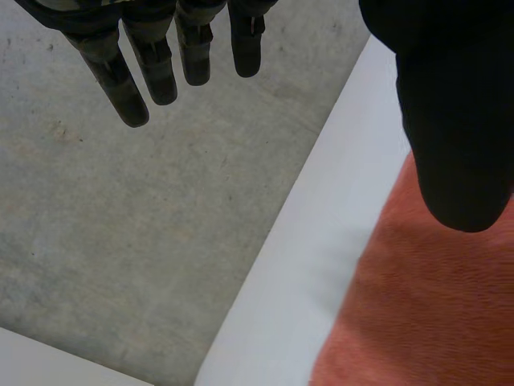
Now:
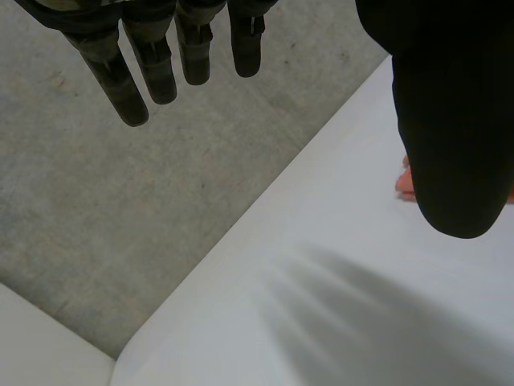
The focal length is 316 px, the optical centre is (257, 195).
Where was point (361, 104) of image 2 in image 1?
[369, 69]
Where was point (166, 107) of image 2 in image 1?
[172, 128]
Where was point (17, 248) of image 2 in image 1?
[63, 310]
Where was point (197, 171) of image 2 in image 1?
[220, 184]
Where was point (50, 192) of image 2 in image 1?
[80, 245]
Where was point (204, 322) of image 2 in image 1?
[275, 339]
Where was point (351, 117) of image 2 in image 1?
[363, 85]
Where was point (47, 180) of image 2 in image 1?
[75, 233]
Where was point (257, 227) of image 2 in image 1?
[299, 225]
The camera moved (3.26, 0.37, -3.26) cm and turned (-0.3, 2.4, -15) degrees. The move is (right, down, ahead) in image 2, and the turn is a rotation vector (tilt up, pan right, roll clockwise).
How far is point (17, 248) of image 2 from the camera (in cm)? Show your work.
Match in image 1: (63, 310)
Lens distortion: small
With the camera's turn undone = (63, 310) rotated by (0.3, -2.4, 15) degrees = (21, 254)
Disparity in y = 254 - 248 = 6 px, too small to triangulate
Estimated depth ≈ 54.9 cm
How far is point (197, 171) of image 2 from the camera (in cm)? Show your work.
Match in image 1: (220, 184)
Lens distortion: small
With the camera's turn undone = (220, 184) rotated by (0.3, -2.4, 15) degrees = (211, 171)
Disparity in x = 211 - 197 = 14 px
Pixels from centre = 211 - 257 = -46 px
Depth = (focal length * move right - pixels from centre * move ahead) / disparity = (316 * 3.26 - (-46) * (-3.26)) / 14 = (1030.16 - 149.96) / 14 = 880.2 / 14 = 62.9 cm
